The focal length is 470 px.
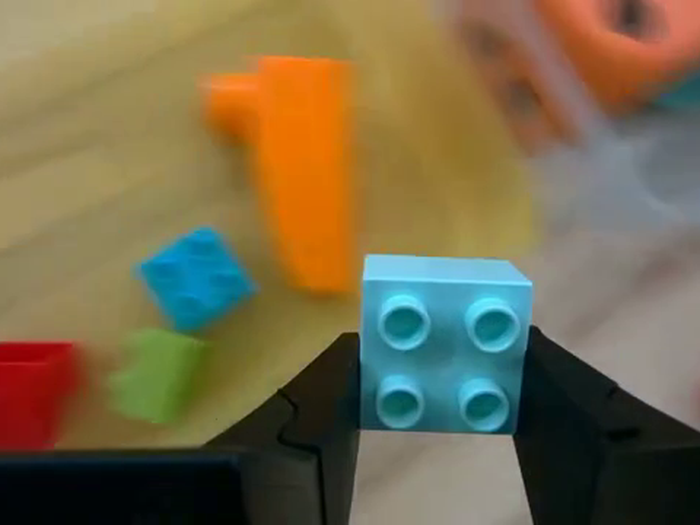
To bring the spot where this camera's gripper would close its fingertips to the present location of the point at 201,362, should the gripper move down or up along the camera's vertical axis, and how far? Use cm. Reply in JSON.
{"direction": "down", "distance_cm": 2.3}

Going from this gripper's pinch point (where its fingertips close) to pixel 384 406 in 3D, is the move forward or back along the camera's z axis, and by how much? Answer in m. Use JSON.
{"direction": "back", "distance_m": 0.020}

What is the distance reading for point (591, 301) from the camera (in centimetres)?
23.2

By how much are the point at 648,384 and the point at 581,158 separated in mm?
122

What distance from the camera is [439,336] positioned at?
3.37 inches

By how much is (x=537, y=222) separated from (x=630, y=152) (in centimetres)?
6.9

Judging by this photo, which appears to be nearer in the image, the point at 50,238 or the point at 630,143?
the point at 50,238

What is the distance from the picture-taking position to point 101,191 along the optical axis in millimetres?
211

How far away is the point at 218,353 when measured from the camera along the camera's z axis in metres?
0.21

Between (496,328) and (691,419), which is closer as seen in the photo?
(496,328)

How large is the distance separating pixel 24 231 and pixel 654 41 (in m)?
0.25

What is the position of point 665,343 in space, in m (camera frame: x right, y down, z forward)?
(0.166, 0.042, 0.234)

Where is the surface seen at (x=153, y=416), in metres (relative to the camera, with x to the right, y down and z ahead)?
(-0.070, 0.055, 0.174)

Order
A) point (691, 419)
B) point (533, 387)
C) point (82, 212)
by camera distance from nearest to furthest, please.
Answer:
point (533, 387)
point (82, 212)
point (691, 419)

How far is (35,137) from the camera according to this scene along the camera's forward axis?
210 mm

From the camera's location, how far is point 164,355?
0.575ft

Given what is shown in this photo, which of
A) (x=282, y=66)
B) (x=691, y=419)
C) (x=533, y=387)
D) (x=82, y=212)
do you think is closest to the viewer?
(x=533, y=387)

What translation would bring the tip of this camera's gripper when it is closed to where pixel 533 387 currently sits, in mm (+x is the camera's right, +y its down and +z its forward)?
(14, 2, -28)

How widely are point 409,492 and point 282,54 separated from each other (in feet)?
0.69

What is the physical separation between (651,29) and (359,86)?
12.3 cm

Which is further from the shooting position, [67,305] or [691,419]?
[691,419]

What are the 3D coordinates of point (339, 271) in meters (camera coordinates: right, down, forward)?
(-0.004, 0.004, 0.193)

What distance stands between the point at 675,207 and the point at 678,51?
11.6 centimetres

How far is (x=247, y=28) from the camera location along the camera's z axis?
224mm

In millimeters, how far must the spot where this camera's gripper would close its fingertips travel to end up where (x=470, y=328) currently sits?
27

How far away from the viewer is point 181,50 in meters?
0.22

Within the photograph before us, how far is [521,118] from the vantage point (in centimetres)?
18.8
